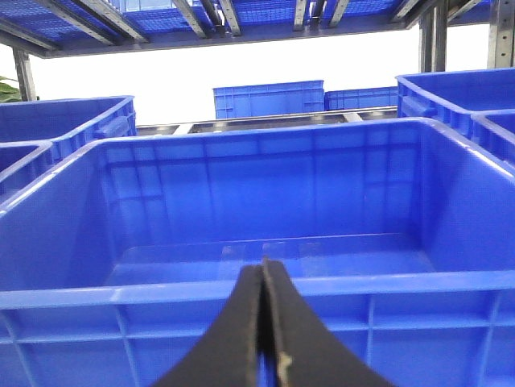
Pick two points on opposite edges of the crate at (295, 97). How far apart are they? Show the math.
True size ≈ 41.8 cm
Edges: (215, 103), (322, 95)
Size in the image = √((322 − 215)² + (103 − 95)²) = 107 px
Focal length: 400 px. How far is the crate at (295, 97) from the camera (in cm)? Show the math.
Distance = focal length × true size / size in the image = 400 × 41.8 / 107 = 156.3 cm
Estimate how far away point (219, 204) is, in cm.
53.6
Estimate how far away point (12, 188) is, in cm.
42.1
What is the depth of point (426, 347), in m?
0.227
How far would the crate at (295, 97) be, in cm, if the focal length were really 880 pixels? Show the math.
Distance = focal length × true size / size in the image = 880 × 41.8 / 107 = 343.8 cm
